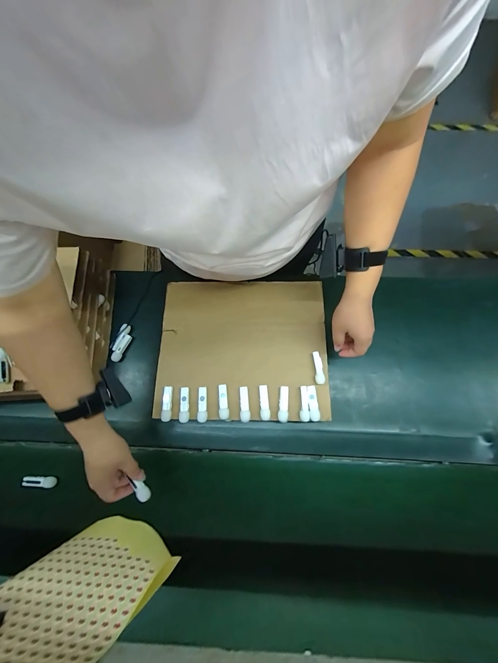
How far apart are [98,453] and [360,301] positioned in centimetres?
48.1

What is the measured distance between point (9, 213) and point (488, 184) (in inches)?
90.32

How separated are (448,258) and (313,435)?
1.445 meters

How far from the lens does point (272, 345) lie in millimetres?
533

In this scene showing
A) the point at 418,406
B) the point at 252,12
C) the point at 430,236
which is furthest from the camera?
the point at 430,236

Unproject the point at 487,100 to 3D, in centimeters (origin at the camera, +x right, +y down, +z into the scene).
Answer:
(143.2, -138.7, 150.8)

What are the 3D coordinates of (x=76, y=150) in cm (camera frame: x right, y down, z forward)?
(-12.4, -13.0, 18.0)

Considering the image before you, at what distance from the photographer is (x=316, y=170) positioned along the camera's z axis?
0.758ft

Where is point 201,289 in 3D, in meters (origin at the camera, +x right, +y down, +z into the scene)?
(-0.110, -0.097, 0.581)

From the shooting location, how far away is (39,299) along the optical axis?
0.319 m

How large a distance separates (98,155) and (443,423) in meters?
0.688

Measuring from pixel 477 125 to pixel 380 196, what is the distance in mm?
2013

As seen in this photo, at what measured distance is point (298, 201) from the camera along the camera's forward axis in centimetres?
25.5

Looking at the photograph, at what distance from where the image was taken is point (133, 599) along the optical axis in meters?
0.149

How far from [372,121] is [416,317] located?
51.5cm

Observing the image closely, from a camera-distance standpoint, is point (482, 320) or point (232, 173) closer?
point (232, 173)

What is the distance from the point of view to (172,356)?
0.525 meters

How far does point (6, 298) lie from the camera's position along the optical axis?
28.8 centimetres

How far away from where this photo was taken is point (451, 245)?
142.6 cm

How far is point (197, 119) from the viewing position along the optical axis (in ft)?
0.592

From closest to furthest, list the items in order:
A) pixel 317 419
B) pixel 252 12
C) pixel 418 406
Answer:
pixel 252 12 < pixel 317 419 < pixel 418 406

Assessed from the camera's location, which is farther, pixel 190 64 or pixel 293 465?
pixel 293 465

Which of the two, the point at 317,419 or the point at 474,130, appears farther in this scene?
the point at 474,130
